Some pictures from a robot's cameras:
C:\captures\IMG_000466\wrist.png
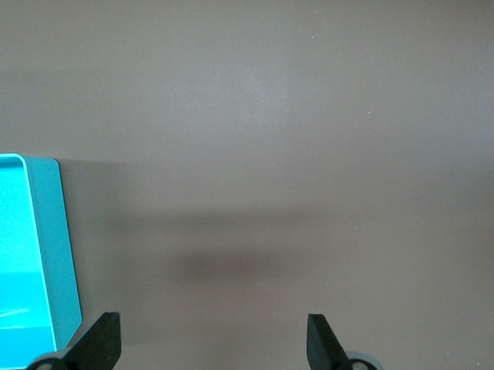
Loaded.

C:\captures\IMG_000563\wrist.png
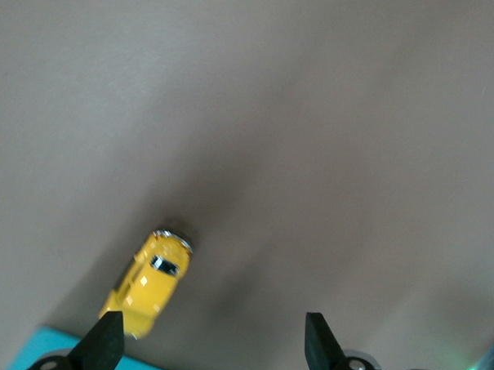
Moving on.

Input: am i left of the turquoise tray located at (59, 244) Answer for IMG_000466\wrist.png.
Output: No.
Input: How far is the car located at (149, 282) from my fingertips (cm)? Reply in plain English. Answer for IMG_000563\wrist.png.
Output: Measured at the fingertips, my distance to the car located at (149, 282) is 13.1 cm.
